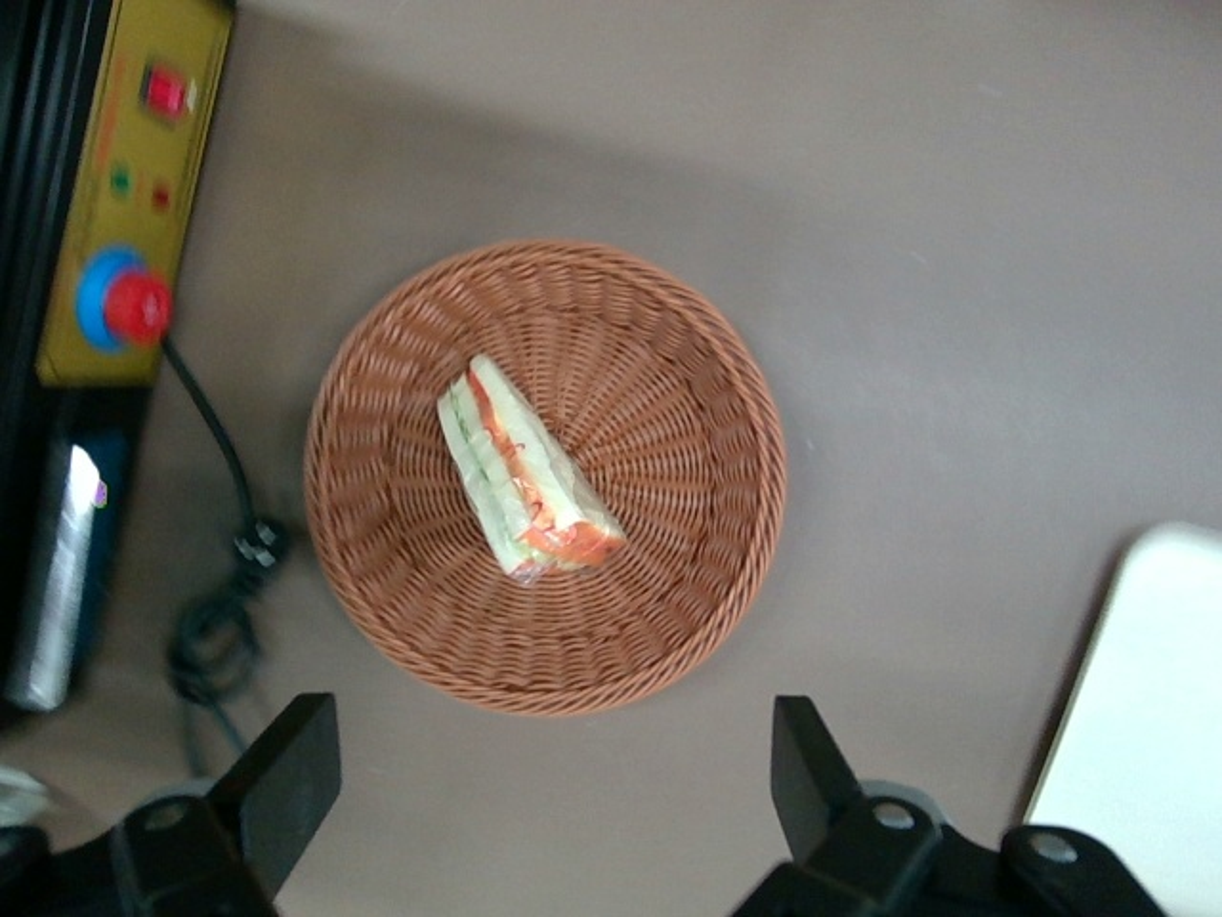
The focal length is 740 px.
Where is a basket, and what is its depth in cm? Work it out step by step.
Position in the image: (724, 554)
Edges: (304, 478), (785, 478)
Size in pixels = 785 - 304 = 481 px
Real size ≈ 29.1 cm
Distance = focal length * real size / size in pixels = 740 * 29.1 / 481 = 44.8 cm
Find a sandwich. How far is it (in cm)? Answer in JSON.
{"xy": [527, 474], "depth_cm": 39.4}
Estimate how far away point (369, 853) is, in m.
0.537
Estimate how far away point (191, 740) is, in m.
0.526
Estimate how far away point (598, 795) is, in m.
0.530
